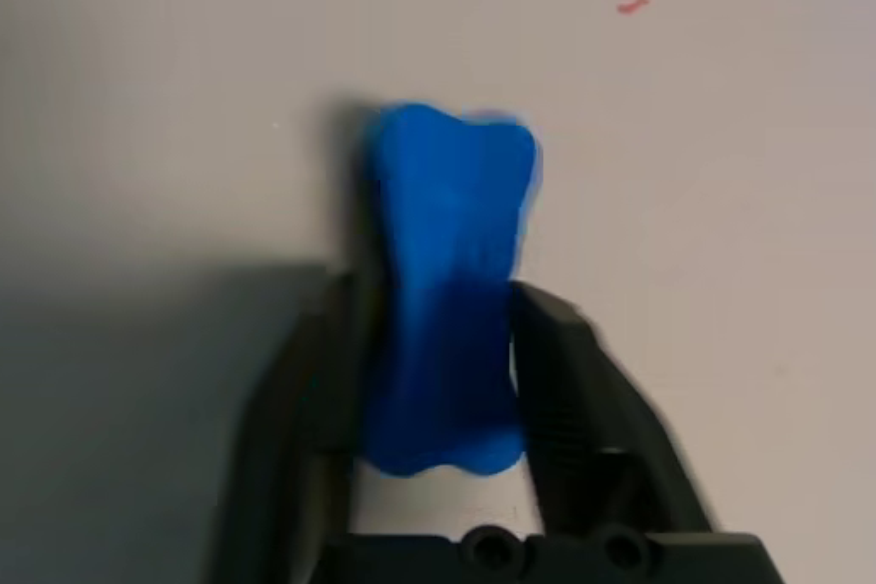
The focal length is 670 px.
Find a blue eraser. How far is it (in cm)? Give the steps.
Position in the image: (449, 280)
Edge pixels: (429, 469), (448, 115)
Apparent size = sqrt((448 - 429)**2 + (469 - 115)**2) = 355 px
Actual size ~ 7.2 cm
Depth = focal length * actual size / apparent size = 670 * 7.2 / 355 = 13.6 cm
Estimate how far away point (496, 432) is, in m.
0.13
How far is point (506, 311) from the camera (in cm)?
13.7
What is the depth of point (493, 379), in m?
0.13
